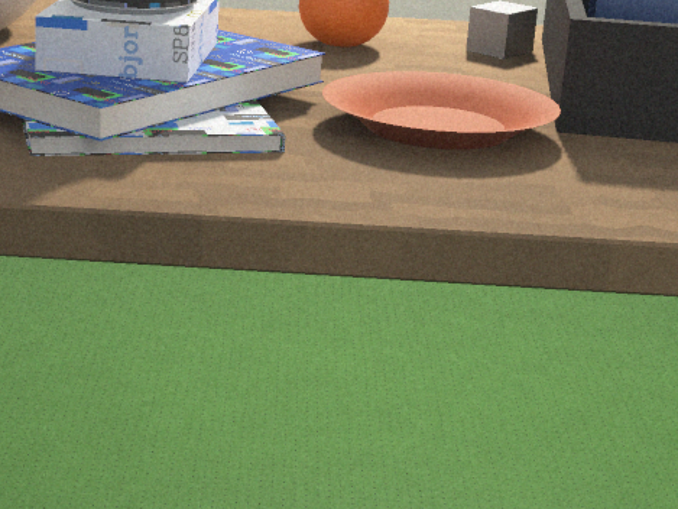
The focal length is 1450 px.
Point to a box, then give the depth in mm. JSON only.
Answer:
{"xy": [126, 41], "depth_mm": 886}

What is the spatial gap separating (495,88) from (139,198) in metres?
0.316

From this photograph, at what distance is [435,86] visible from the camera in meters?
1.005

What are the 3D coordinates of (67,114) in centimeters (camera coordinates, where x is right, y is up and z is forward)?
(-16.0, 8.2, 84.8)

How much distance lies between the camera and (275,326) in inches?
86.31

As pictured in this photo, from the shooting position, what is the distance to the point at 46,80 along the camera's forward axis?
2.879 feet

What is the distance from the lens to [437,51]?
1.175 m

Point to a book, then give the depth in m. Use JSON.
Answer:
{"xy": [125, 99], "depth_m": 0.848}

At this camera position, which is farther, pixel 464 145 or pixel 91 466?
pixel 91 466

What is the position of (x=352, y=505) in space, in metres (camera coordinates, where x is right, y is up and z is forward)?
(0.015, -0.295, 1.713)

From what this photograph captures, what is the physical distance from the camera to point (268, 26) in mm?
1225

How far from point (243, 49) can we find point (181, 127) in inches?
5.39

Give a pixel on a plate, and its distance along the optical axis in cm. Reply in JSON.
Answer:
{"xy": [440, 107], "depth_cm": 98.9}

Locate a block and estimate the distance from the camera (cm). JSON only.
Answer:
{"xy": [502, 29], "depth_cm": 115.7}

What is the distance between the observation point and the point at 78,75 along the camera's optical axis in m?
0.893

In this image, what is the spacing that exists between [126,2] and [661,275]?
1.196 ft

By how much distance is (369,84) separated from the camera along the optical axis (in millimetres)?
990

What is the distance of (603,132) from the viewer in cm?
96.1

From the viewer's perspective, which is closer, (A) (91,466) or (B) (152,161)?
(B) (152,161)

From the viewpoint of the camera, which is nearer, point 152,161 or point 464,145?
point 152,161

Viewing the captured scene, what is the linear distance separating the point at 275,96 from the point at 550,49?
23.6 centimetres
